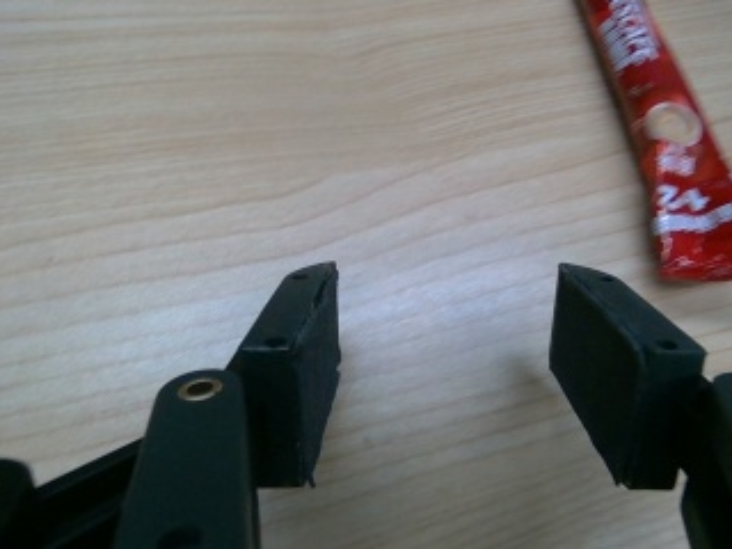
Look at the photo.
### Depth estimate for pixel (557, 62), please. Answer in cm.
Its depth is about 16.2cm.

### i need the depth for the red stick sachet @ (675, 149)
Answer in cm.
I'd say 12.9cm.

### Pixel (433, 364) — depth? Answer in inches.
It's about 4.5in away.

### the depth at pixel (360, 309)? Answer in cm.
12.2cm or so.

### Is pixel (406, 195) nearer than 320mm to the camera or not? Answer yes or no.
Yes

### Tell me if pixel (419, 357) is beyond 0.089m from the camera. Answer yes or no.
Yes

